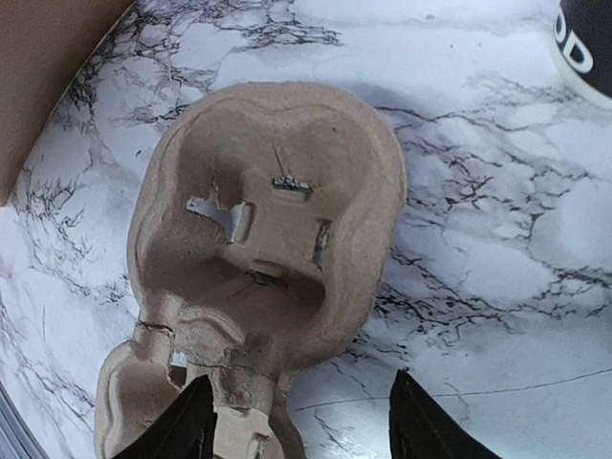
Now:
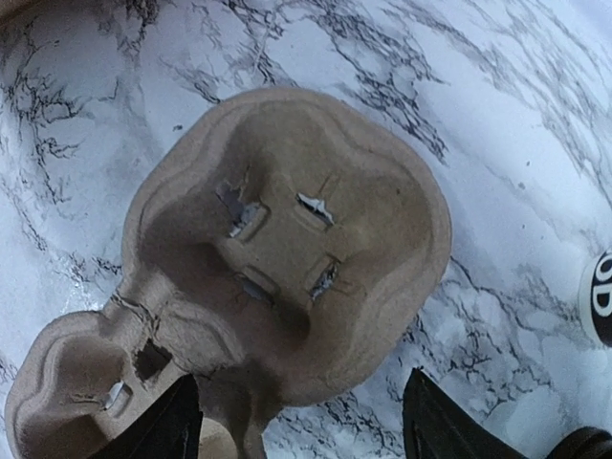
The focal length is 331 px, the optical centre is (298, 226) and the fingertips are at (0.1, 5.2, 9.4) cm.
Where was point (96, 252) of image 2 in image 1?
[120, 272]
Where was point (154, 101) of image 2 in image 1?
[117, 147]
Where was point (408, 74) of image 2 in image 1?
[281, 5]
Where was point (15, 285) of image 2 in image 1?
[80, 333]
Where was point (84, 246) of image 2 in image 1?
[112, 272]
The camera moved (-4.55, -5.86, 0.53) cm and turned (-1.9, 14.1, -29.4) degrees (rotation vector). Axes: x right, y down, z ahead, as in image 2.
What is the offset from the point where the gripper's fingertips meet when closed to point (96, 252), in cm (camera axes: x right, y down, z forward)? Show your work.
In image 1: (120, 272)
Lens distortion: too large to triangulate
Depth ≈ 14.5 cm
Right of the camera ≈ -10.2 cm
Down from the camera ≈ 1.3 cm
From the fingertips = (right, down, depth) - fingertips = (-10.2, 1.3, 14.5) - (0.1, 5.2, 9.4) = (-10.3, -3.9, 5.1) cm
Between the fingers? no
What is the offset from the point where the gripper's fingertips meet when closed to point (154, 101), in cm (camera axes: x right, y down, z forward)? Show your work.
In image 1: (117, 147)
Lens distortion: too large to triangulate
Depth ≈ 16.4 cm
Right of the camera ≈ -8.0 cm
Down from the camera ≈ -7.0 cm
From the fingertips = (right, down, depth) - fingertips = (-8.0, -7.0, 16.4) - (0.1, 5.2, 9.4) = (-8.1, -12.2, 7.0) cm
Between the fingers? no
